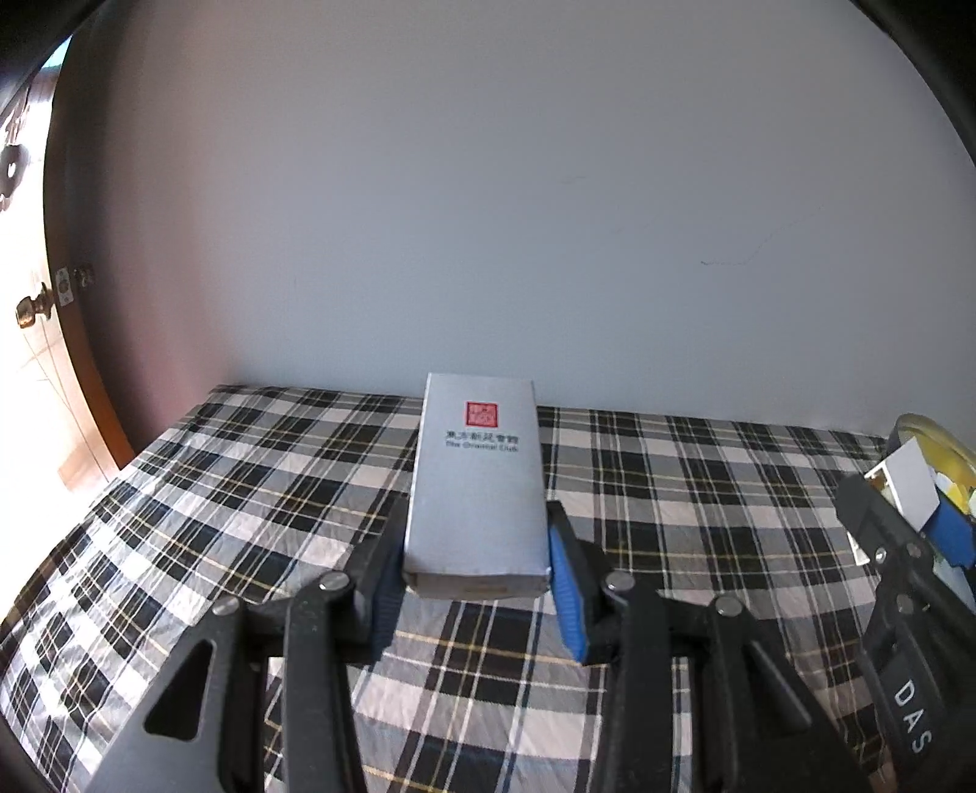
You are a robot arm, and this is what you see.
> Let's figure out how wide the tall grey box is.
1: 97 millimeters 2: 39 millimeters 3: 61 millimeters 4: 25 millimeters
2
